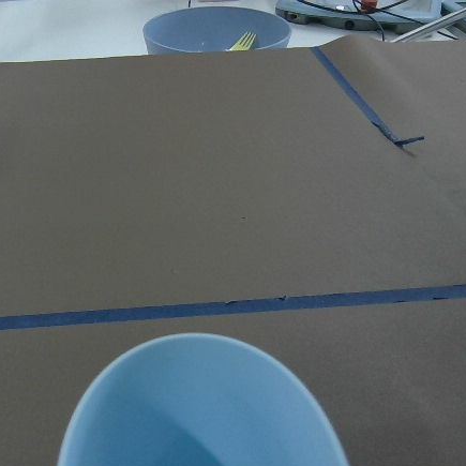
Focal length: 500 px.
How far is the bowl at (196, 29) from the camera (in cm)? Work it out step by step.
True size ≈ 19.8 cm
Edges: (142, 32), (289, 26)
Size in the image = sqrt((289 - 142)^2 + (32 - 26)^2) = 147 px
Depth = focal length * true size / size in the image = 500 * 19.8 / 147 = 67.3 cm
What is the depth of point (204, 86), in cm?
50.5
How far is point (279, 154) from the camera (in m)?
0.40
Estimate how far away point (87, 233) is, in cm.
33.6
